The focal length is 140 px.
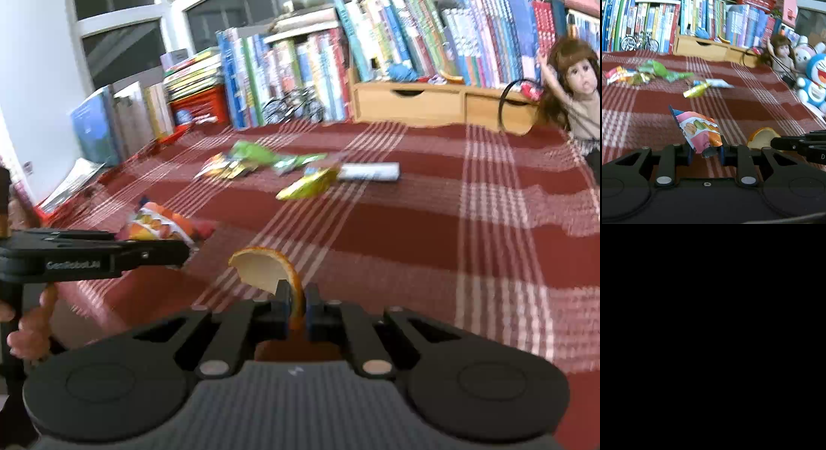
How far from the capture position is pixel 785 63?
619mm

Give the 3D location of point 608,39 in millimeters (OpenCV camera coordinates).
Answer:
(-455, -312, 439)

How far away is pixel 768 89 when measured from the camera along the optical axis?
0.50 metres

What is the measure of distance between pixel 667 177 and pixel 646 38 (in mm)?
649

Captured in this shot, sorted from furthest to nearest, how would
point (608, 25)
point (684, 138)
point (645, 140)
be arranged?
point (608, 25), point (684, 138), point (645, 140)

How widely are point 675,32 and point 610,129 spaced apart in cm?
51.6

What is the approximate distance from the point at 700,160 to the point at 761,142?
0.09 meters

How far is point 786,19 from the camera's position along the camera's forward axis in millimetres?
605

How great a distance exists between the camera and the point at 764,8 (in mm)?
584

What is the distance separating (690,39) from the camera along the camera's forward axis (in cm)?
57.4

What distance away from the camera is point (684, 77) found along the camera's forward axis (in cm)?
37.3

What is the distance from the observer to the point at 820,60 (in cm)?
45.4

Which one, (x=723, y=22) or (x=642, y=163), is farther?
(x=723, y=22)

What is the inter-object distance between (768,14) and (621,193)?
87.1 cm

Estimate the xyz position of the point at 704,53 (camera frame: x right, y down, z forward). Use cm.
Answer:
(-4.4, -26.6, 62.1)

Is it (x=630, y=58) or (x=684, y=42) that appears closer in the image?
(x=630, y=58)

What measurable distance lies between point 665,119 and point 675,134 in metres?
0.04

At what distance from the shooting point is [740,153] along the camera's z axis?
89 mm

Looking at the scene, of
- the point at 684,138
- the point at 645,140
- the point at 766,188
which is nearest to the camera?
the point at 766,188

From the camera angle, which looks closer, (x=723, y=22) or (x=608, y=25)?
(x=608, y=25)

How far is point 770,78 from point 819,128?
31.6 centimetres

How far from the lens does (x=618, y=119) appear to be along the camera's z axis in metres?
0.20

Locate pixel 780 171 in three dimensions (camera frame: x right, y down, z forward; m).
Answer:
(0.034, 0.031, 0.065)
